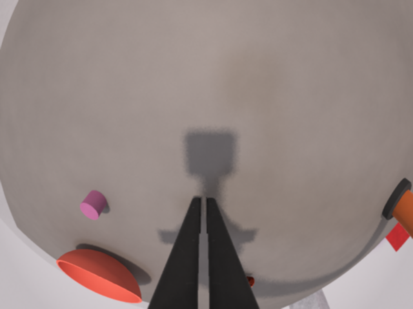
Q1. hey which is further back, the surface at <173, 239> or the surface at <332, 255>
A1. surface at <332, 255>

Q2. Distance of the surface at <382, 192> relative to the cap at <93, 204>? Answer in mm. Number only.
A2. 361

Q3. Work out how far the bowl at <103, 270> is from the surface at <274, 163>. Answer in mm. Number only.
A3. 198

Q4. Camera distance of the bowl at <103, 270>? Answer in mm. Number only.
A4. 118

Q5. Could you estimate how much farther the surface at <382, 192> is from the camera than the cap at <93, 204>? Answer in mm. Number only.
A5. 39

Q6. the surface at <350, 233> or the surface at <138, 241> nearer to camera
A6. surface at <138, 241>

